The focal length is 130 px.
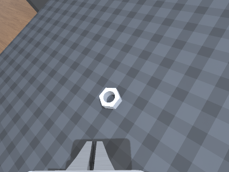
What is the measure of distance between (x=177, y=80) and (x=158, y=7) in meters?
0.14

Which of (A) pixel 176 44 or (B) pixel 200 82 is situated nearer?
(B) pixel 200 82

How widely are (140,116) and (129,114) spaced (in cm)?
1.4

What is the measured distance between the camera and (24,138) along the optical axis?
7.93 inches

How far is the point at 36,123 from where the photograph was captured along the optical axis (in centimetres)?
20.7

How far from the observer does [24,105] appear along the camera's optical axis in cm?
23.0

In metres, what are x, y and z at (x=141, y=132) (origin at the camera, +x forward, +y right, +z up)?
(0.159, 0.032, -0.056)

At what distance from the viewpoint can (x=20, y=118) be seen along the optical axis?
220mm

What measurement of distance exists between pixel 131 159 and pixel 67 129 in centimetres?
9.8

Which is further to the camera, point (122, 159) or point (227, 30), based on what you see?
point (227, 30)

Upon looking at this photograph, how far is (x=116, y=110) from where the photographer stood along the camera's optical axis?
179 mm

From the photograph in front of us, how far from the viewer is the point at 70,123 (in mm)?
189

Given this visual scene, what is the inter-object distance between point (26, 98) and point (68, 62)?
10.3cm

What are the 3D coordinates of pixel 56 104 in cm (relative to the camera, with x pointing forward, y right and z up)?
(21.1, -9.6, -3.1)

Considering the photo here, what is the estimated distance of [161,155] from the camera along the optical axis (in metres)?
0.14

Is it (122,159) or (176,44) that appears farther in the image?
(176,44)

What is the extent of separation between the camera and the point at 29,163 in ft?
0.59
